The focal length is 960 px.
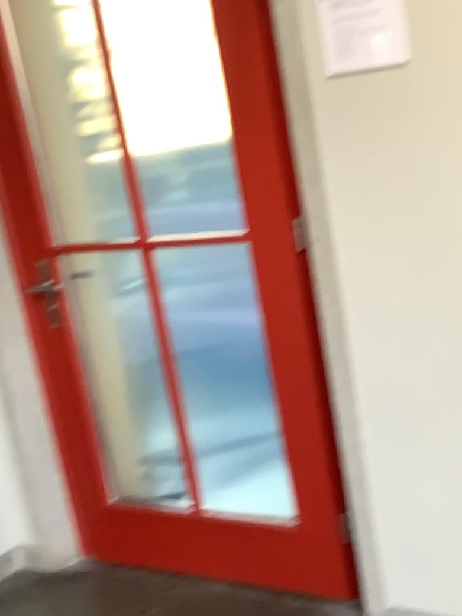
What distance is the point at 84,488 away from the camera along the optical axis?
10.8ft

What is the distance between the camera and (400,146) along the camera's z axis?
2229mm

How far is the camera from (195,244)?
273 centimetres

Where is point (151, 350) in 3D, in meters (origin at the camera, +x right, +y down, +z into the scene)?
(-0.25, 0.13, 3.04)

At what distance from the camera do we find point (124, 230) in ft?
10.7

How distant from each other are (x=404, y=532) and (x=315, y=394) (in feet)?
1.45

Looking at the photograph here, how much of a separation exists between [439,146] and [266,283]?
0.67 metres

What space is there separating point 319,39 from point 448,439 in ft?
3.38

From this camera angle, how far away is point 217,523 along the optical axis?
3005mm

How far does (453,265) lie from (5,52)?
154 cm

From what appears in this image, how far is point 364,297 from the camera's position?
7.80 feet

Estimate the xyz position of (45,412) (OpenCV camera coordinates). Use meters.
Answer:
(-0.61, 0.34, 3.21)

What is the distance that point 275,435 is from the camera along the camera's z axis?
278 centimetres

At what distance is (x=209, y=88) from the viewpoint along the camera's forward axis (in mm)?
2555

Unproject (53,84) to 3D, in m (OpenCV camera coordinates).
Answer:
(-0.58, -0.74, 3.22)

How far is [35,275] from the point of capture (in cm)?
314
